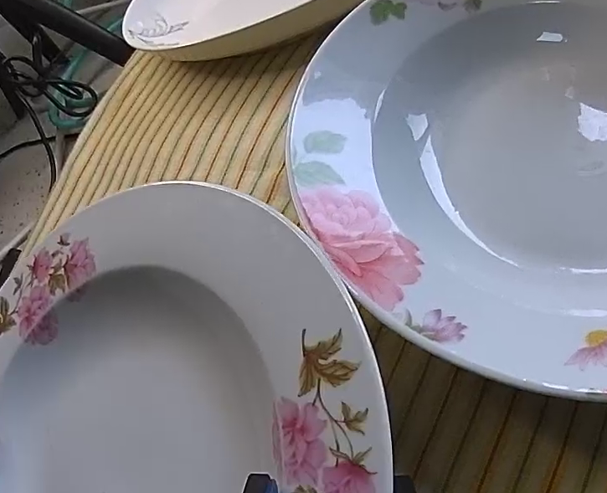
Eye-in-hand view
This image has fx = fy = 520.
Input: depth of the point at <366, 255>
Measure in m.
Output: 0.138
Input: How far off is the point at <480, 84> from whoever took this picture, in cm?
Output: 17.9
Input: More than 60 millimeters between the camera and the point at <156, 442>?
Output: yep
